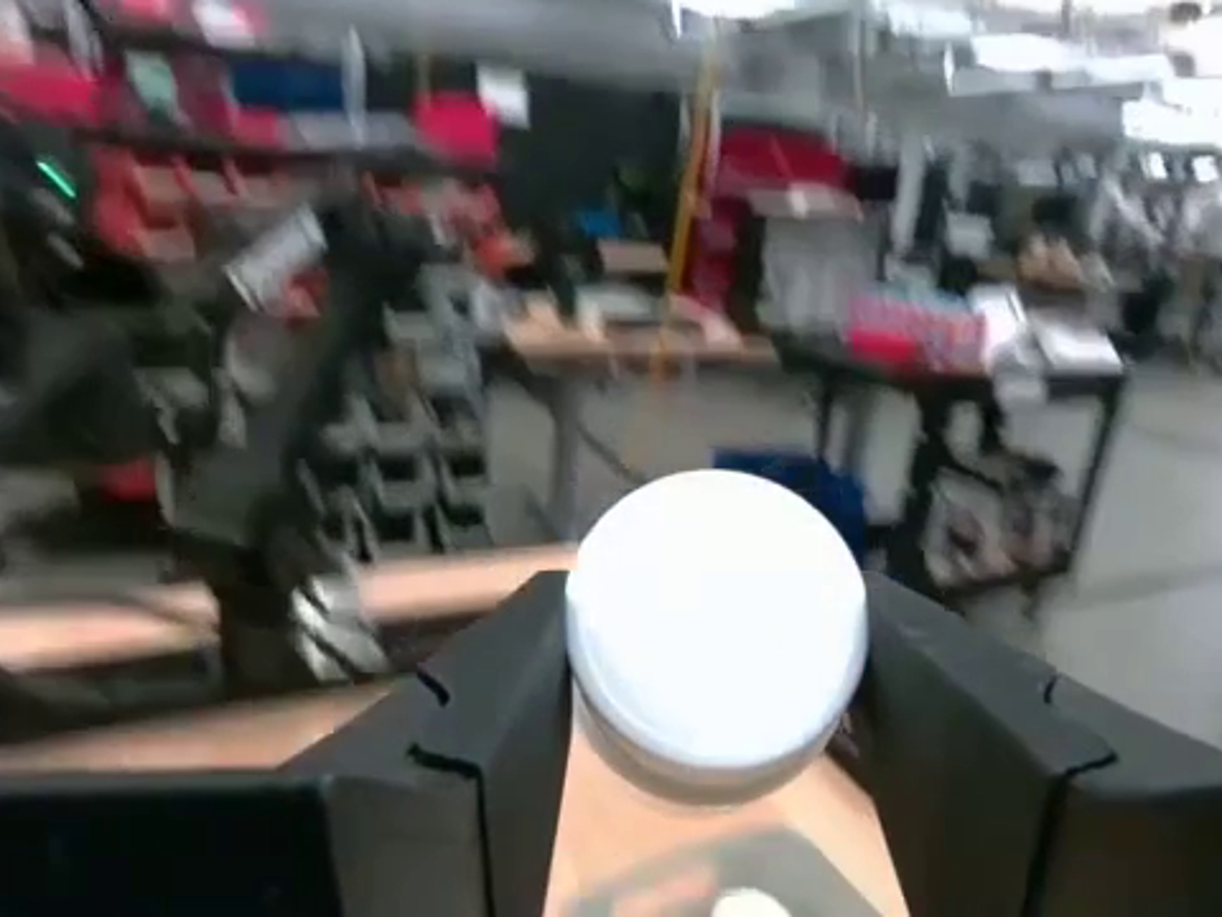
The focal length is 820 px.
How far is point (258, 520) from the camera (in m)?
0.537
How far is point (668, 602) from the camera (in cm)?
9.0
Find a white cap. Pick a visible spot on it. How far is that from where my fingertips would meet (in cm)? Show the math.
Where the fingertips would meet: at (702, 601), depth ≈ 10.9 cm
White cap: at (716, 594), depth ≈ 9.1 cm
Forward = object depth − fingertip depth = 9.1 − 10.9 = -1.8 cm
Right of the fingertips ≈ 0.0 cm
Down from the fingertips ≈ -0.4 cm
Distance = √(forward² + right² + down²) = √((-1.8)² + 0.0² + (-0.4)²) = 1.8 cm
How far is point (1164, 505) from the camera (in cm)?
339.9
